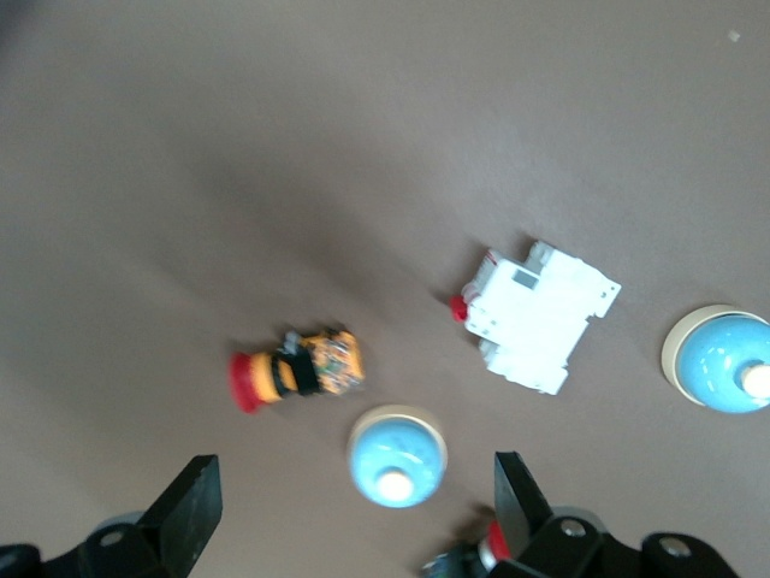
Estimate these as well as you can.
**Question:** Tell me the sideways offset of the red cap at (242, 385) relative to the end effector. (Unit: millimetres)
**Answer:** 75 millimetres left.

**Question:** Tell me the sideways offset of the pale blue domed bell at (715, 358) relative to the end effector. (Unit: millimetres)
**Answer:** 200 millimetres right.

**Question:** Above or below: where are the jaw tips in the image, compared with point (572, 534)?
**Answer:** In the image, the jaw tips are above point (572, 534).

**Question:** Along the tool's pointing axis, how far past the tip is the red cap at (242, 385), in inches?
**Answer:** Estimated 4.5 inches.

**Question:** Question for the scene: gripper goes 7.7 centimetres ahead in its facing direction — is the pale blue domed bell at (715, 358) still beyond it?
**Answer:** Yes

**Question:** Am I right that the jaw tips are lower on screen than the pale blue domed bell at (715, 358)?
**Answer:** Yes.

